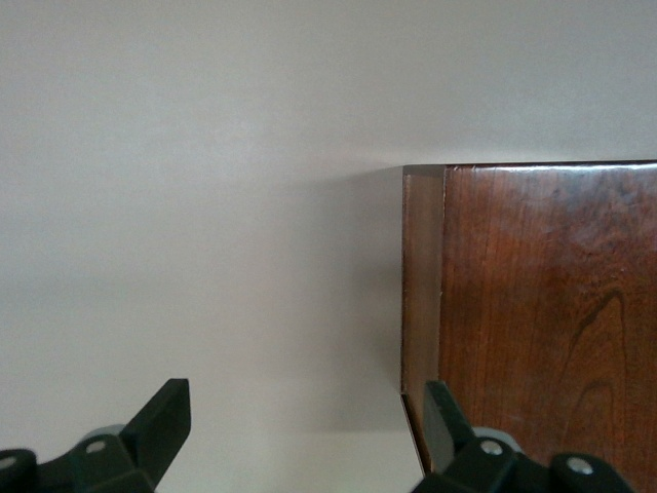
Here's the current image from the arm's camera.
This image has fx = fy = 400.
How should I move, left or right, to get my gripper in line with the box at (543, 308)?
right
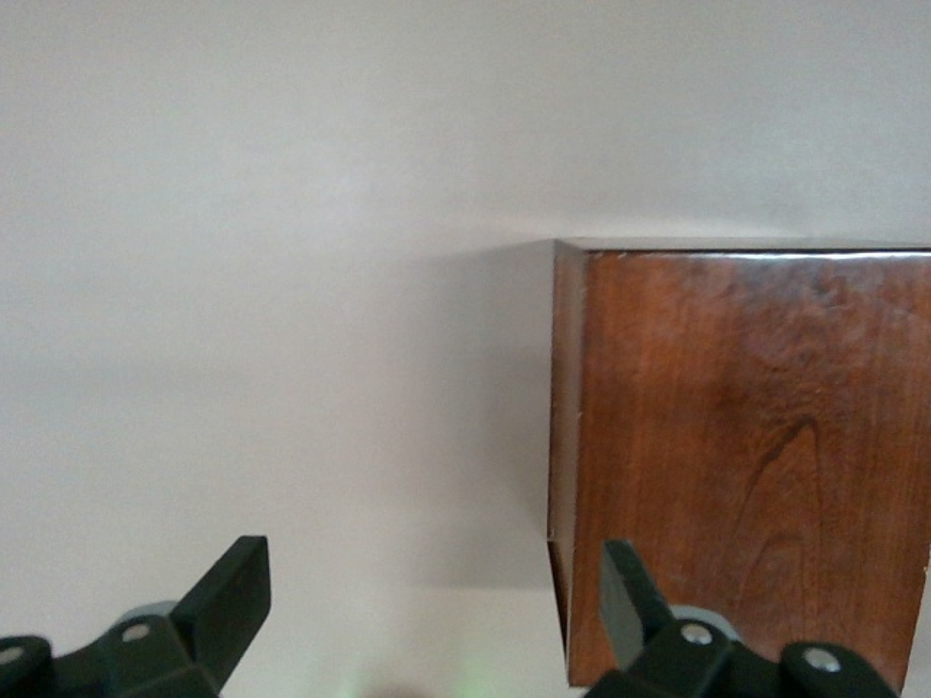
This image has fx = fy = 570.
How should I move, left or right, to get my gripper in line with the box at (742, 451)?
right
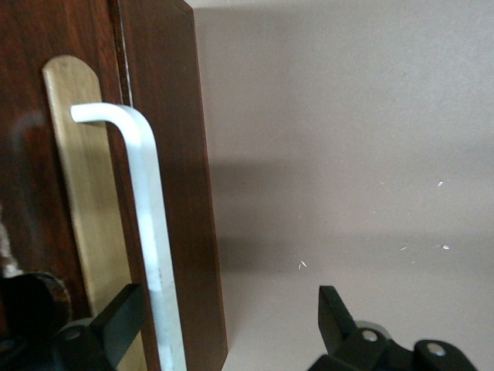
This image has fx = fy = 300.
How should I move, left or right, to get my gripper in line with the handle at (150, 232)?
left
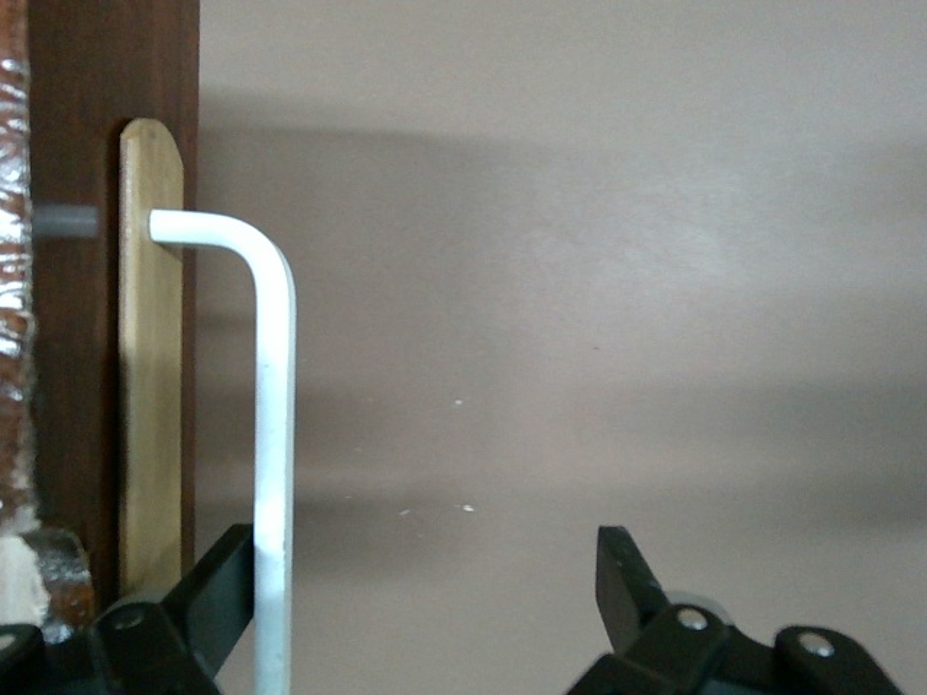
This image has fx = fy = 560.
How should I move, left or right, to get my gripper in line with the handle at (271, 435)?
left
